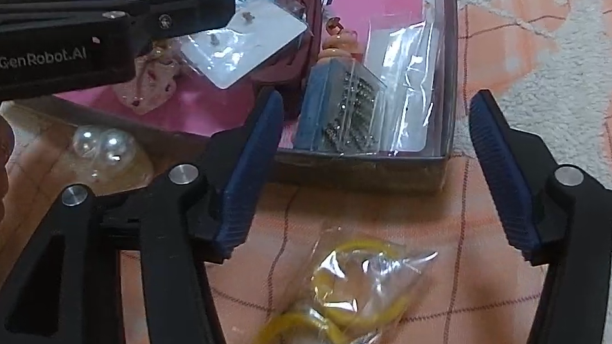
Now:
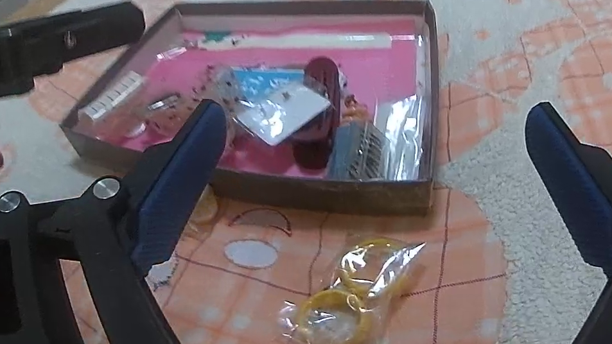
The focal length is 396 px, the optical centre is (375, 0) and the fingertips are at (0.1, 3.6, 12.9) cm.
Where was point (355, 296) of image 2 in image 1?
[332, 326]
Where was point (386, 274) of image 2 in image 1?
[377, 296]
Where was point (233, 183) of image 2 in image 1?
[167, 146]
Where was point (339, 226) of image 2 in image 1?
[312, 210]
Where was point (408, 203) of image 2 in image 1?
[411, 184]
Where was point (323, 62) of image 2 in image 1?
out of view
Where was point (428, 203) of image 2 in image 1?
[438, 184]
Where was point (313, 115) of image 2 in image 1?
[283, 45]
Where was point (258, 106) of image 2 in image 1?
[209, 33]
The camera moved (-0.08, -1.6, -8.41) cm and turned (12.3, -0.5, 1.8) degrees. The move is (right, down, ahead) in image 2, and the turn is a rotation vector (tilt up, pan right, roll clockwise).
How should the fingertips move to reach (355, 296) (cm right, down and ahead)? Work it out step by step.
In image 1: (332, 326)
Lens distortion: too large to triangulate
Depth ≈ 16.0 cm
Right of the camera ≈ -1.0 cm
Down from the camera ≈ 15.2 cm
From the fingertips = (right, down, depth) − fingertips = (-1.0, 15.2, 16.0) − (0.1, 3.6, 12.9) = (-1.1, 11.6, 3.1) cm
Would closing now pinch that exact spot? no
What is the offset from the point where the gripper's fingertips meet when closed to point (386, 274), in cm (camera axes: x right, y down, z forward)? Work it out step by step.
In image 1: (377, 296)
Lens distortion: large, but it mostly cancels out here
Without the rotation = (377, 296) rotated by (-12.3, 0.5, -1.8) degrees = (394, 457)
Parallax in y = 457 − 274 = 183 px
Pixels from centre = 457 − 0 = 457 px
Depth = (focal length × move down − pixels from centre × move ahead) ÷ parallax = (396 × (-1.6) − 457 × (-8.41)) ÷ 183 = (-633.6 − (-3843.37)) ÷ 183 = 3209.77 ÷ 183 = 17.5 cm
Right of the camera ≈ 0.6 cm
Down from the camera ≈ 14.8 cm
From the fingertips = (right, down, depth) − fingertips = (0.6, 14.8, 17.5) − (0.1, 3.6, 12.9) = (0.5, 11.2, 4.6) cm
Would closing now pinch that exact spot? no
